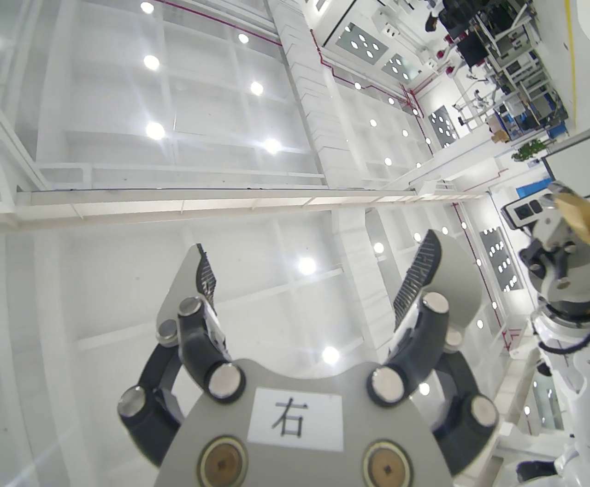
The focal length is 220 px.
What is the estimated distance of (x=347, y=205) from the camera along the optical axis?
4.20 m

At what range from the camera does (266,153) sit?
13.013 ft

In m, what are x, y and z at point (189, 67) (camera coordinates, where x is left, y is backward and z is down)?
(1.848, -3.658, -2.833)

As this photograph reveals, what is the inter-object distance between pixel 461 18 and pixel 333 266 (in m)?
4.09

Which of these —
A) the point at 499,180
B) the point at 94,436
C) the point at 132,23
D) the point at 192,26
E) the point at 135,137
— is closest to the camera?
the point at 94,436

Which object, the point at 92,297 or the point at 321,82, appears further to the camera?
the point at 321,82

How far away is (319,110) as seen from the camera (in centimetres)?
447.9

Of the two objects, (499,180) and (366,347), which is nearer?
(366,347)

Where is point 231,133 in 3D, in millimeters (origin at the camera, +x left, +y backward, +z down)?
(1097, -3728, -1659)

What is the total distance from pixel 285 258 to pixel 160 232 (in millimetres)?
1901

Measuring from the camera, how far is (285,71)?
466.5 cm

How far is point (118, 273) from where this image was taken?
2732 mm

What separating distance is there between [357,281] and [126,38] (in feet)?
18.20

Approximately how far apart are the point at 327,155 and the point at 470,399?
4.55 metres

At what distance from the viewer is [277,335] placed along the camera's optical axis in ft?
10.64

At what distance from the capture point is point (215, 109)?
3710 mm

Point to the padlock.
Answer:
(574,209)

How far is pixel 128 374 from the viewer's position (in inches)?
98.07
